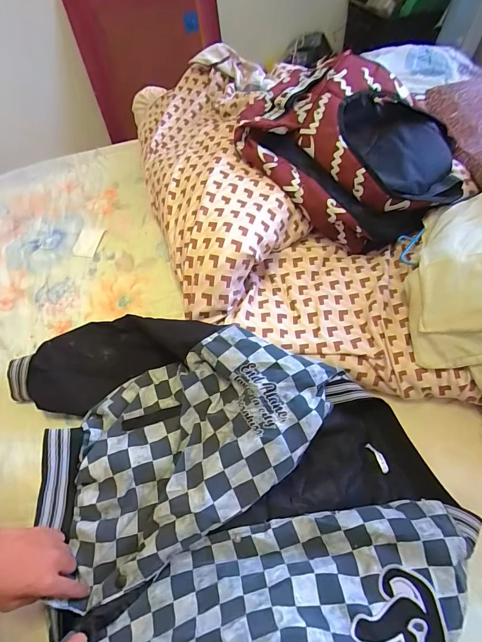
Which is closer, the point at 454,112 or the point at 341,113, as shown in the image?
the point at 341,113

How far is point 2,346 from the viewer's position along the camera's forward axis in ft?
2.398

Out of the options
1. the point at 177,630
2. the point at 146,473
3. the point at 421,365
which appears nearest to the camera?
the point at 177,630

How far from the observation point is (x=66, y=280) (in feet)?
2.632

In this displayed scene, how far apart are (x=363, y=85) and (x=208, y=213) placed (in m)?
0.406

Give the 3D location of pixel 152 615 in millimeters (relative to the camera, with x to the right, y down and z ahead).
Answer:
(-114, 382, 457)

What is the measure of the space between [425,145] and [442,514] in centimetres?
65.1

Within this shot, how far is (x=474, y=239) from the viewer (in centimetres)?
57.4

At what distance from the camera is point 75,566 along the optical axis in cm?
48.6

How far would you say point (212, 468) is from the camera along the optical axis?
0.488 m

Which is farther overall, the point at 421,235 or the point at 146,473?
the point at 421,235

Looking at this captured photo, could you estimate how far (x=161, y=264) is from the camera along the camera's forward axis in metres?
0.816

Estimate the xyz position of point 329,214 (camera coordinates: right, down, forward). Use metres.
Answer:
(0.165, -0.198, 0.656)

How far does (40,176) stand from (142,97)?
1.271 ft

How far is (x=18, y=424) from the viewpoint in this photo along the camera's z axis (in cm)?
64.3

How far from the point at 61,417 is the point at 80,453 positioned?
4.39 inches

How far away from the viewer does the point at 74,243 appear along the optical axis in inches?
34.75

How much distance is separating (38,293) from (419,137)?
874mm

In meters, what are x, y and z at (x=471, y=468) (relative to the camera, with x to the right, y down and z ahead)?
(0.357, 0.228, 0.546)

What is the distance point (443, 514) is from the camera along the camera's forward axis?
0.485 meters

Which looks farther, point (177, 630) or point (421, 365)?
point (421, 365)

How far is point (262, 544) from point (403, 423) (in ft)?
0.972

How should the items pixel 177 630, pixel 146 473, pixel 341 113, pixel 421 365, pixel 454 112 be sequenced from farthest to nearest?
pixel 454 112, pixel 341 113, pixel 421 365, pixel 146 473, pixel 177 630
